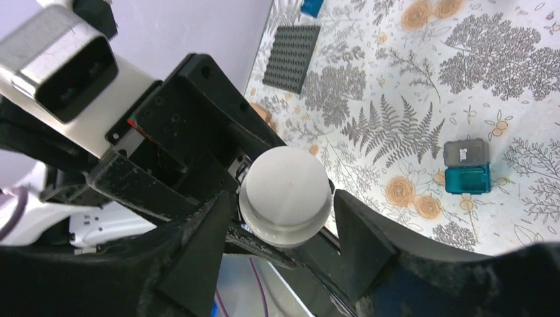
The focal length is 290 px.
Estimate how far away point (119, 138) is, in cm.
17.0
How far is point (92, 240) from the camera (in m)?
0.44
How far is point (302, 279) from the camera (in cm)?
49.2
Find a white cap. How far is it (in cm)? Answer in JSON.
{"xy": [284, 191], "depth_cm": 13.2}
